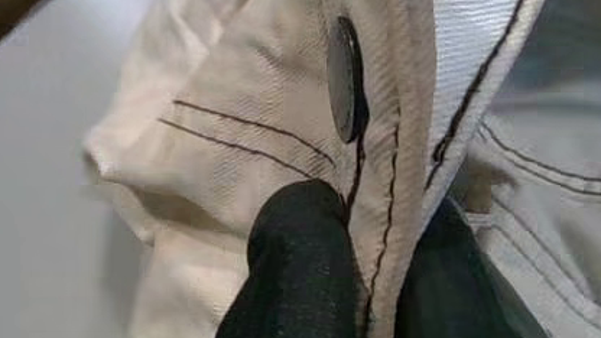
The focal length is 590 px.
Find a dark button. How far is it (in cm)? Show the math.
Position in the image: (356, 122)
Edges: (338, 18), (353, 140)
Apparent span = sqrt((353 - 338)^2 + (140 - 18)^2) = 123 px
True span: about 1.6 cm
Depth = focal length * true span / apparent span = 590 * 1.6 / 123 = 7.7 cm
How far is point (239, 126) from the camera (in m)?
0.139
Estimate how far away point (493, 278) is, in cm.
6.3
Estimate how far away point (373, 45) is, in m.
0.068
